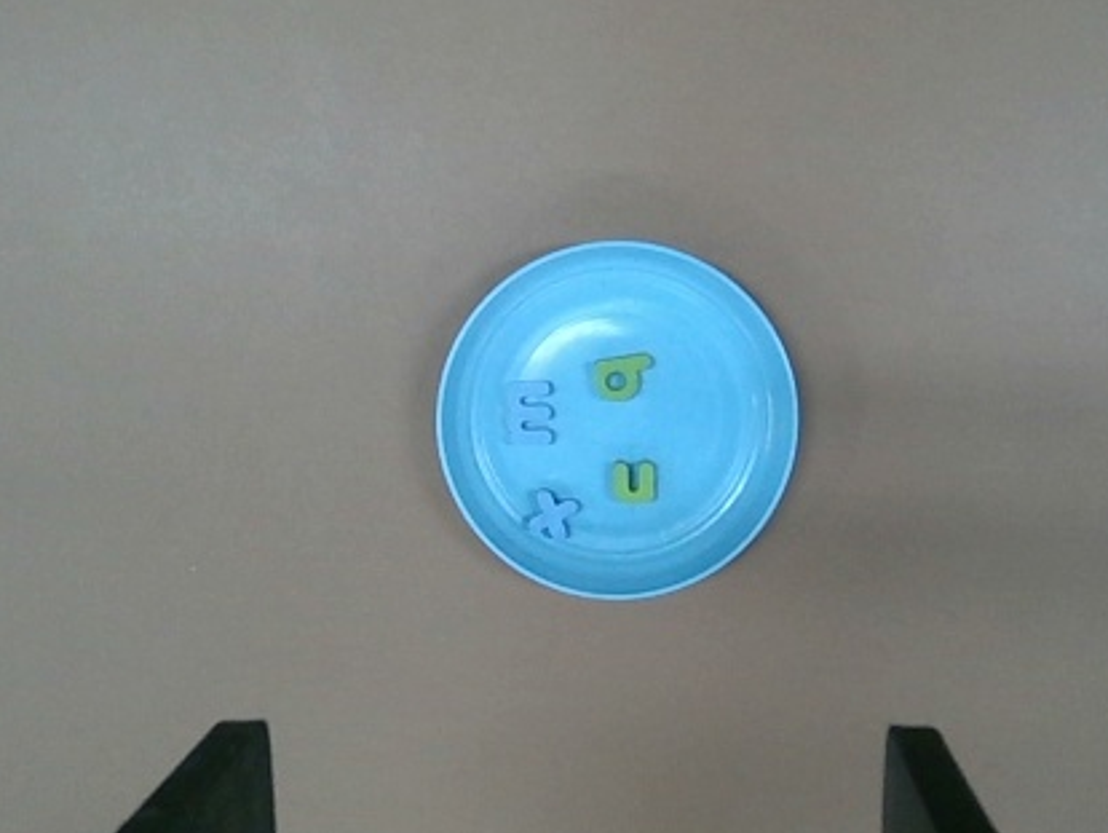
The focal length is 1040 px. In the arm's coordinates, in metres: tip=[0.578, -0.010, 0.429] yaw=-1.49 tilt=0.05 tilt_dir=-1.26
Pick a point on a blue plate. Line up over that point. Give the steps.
Blue plate: at (619, 408)
Where the gripper would land: (593, 442)
Error right in the image ~ 0.016 m
Error up in the image ~ 0.019 m
Image right, in the arm's axes = (cos(yaw), sin(yaw)) = (cos(-1.49), sin(-1.49)) = (0.081, -0.997)
Image up, in the arm's axes = (-sin(yaw), cos(yaw)) = (0.997, 0.081)
Move = error right * image right + error up * image up = 0.016 * (0.081, -0.997) + 0.019 * (0.997, 0.081) = (0.020, -0.014) m
Target = tip + move = (0.578, -0.010) + (0.020, -0.014) = (0.598, -0.024) m
Distance to move = sqrt(0.020**2 + (-0.014)**2) = 0.024 m
Lined up to begin with (within 0.02 m)? 0.024 >= 0.02, so no
